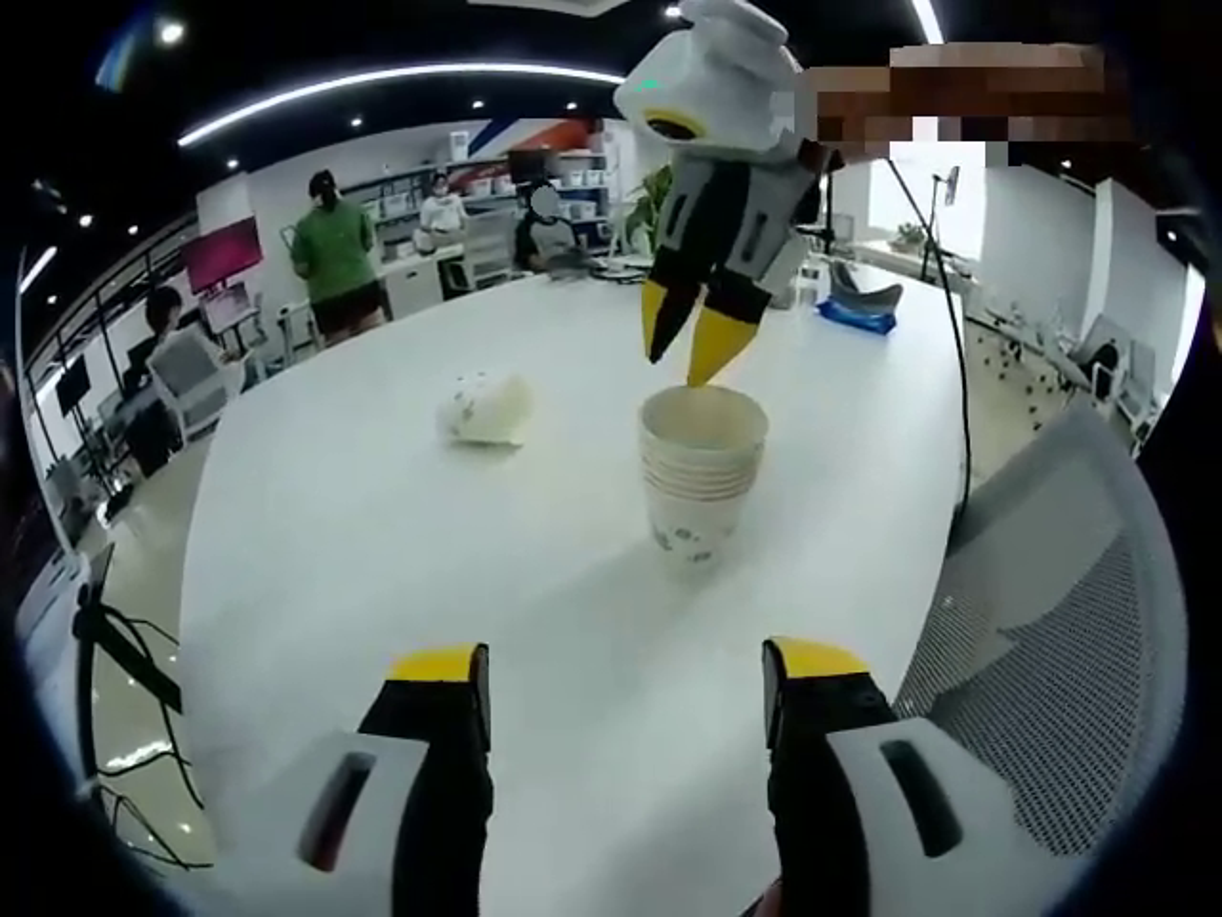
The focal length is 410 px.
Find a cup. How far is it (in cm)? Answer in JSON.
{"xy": [701, 434], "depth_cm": 24.4}
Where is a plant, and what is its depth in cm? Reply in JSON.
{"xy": [655, 186], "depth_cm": 75.4}
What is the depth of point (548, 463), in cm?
38.8
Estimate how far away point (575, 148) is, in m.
4.77
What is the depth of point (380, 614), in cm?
24.9
